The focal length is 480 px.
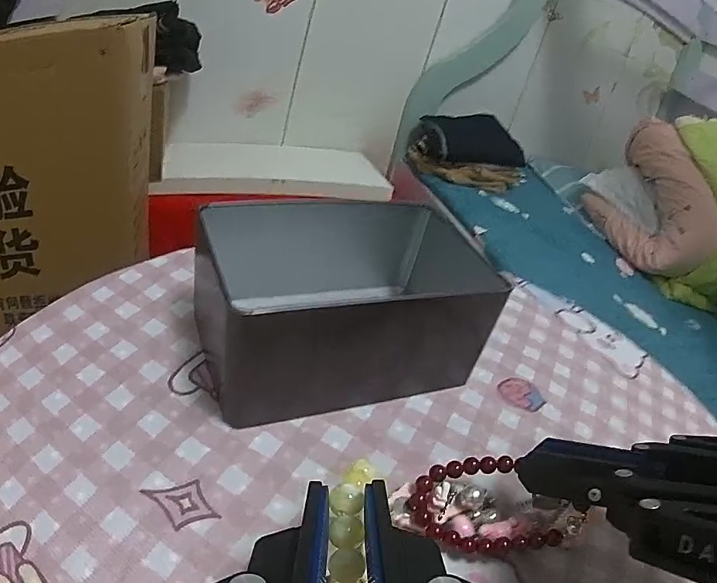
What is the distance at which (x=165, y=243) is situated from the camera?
1.200 metres

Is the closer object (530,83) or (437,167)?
(437,167)

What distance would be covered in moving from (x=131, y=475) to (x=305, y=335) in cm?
9.7

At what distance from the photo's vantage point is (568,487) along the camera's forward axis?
0.520 feet

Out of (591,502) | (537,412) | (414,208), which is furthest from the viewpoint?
(414,208)

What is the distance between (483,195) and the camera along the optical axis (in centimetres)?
142.4

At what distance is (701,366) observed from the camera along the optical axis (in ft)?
3.213

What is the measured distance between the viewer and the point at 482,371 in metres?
0.287

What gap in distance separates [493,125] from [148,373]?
1485 mm

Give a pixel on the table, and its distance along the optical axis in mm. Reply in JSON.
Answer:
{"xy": [62, 415], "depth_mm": 192}

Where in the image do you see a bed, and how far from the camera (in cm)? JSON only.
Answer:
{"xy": [618, 291], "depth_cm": 115.6}

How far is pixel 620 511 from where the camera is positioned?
0.126 m

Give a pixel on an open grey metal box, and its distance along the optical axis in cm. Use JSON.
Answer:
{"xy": [339, 314], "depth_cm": 19.4}

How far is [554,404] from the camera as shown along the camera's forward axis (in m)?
0.277

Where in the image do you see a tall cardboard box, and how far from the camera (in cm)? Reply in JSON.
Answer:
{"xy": [32, 183], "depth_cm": 66.1}

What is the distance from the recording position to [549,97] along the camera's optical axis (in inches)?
64.23

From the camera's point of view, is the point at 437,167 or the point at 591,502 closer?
the point at 591,502

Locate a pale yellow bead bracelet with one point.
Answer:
(349, 554)

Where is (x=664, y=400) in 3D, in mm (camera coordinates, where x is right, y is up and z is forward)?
(239, -75, 311)

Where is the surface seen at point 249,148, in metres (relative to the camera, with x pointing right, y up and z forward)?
(-0.338, 0.458, 1.442)

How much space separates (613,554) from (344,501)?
17.0cm

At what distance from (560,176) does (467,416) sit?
168.5 cm
